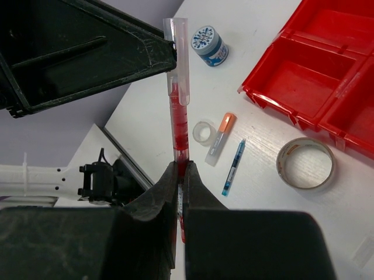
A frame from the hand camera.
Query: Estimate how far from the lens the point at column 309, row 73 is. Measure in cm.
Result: 43.1
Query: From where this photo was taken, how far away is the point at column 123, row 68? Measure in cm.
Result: 11.6
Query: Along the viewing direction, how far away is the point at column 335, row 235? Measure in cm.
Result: 34.4
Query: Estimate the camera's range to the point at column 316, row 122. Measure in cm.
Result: 33.2
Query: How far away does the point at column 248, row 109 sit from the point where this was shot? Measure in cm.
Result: 48.1
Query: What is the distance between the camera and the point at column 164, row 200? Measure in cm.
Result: 8.5
